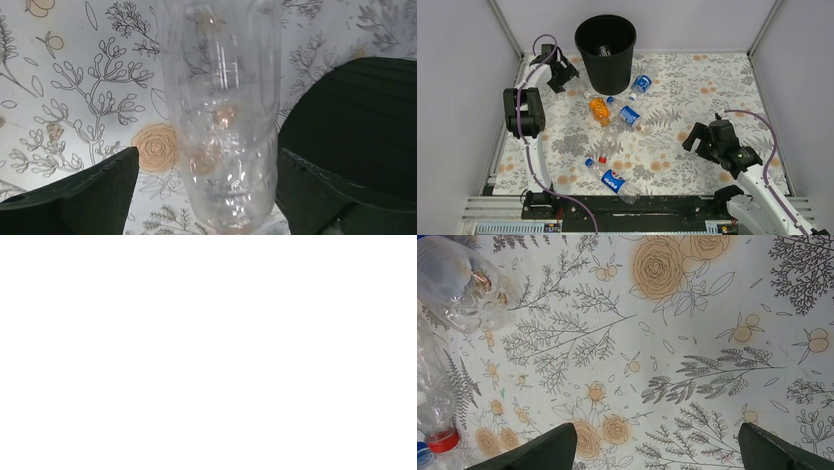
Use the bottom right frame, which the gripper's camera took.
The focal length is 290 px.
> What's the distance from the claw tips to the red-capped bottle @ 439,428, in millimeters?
329
